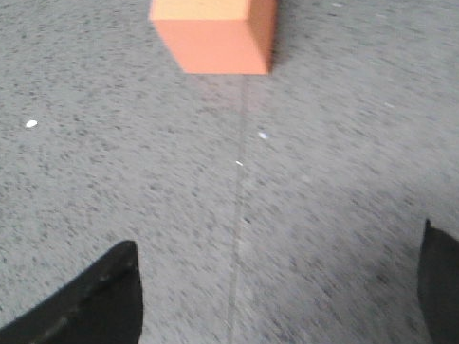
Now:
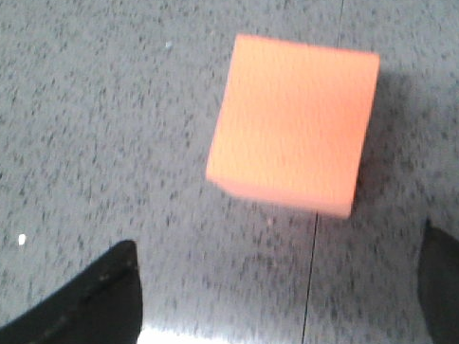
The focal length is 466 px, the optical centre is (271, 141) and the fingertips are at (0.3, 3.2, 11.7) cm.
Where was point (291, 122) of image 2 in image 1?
out of view
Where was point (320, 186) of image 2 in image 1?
[225, 14]
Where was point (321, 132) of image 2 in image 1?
out of view
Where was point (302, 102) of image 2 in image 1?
out of view
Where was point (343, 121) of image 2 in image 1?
out of view
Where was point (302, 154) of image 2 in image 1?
out of view
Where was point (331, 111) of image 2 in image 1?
out of view
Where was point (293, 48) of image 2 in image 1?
out of view
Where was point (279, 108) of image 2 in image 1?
out of view
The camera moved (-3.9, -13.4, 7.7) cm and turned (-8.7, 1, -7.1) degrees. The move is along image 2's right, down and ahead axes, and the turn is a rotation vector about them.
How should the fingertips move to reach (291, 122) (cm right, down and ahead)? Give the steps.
In image 1: out of view, so can't triangulate
Estimated depth ≈ 18.6 cm
Right of the camera = (x - centre x) · depth / focal length = (291 - 271) · 18.6 / 466 = 0.8 cm
Down from the camera = (y - centre y) · depth / focal length = (122 - 141) · 18.6 / 466 = -0.8 cm
Offset = (right, down, depth) - fingertips = (0.8, -0.8, 18.6) - (0.3, 3.2, 11.7) = (0.5, -4.0, 6.9) cm
Between the fingers? no
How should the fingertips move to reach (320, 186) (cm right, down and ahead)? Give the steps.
In image 1: (225, 14)
Lens distortion: small
Without the rotation = (225, 14) rotated by (8.7, -1, 7.1) degrees = (235, -72)
Parallax in y = -72 - 186 = -258 px
Pixels from centre = -72 - 141 = -213 px
Depth = (focal length · move down - pixels from centre · move ahead) / parallax = (466 · (-13.4) - (-213) · 7.7) / (-258) = (-6244.4 - (-1640.1)) / (-258) = -4604.3 / (-258) = 17.8 cm
Right of the camera = (x - centre x) · depth / focal length = (320 - 271) · 17.8 / 466 = 1.9 cm
Down from the camera = (y - centre y) · depth / focal length = (186 - 141) · 17.8 / 466 = 1.7 cm
Offset = (right, down, depth) - fingertips = (1.9, 1.7, 17.8) - (0.3, 3.2, 11.7) = (1.6, -1.5, 6.1) cm
Between the fingers? no
